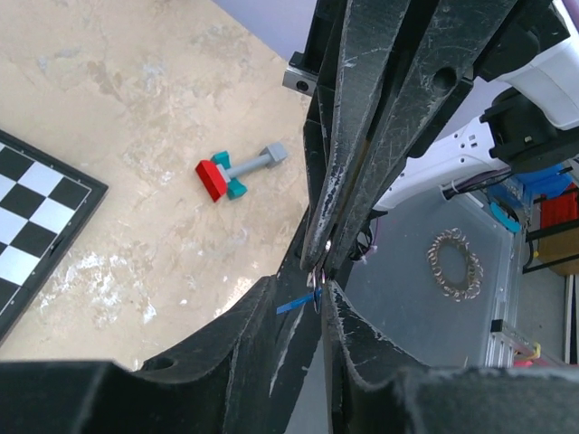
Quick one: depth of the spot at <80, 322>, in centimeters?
around 50.0 cm

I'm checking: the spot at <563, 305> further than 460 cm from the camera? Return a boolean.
false

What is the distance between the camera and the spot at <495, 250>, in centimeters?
around 92.7 cm

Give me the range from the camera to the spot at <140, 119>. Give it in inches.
around 24.5 in

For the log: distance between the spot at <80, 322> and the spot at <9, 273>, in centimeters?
around 9.6 cm

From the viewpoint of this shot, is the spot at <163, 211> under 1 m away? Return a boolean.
true

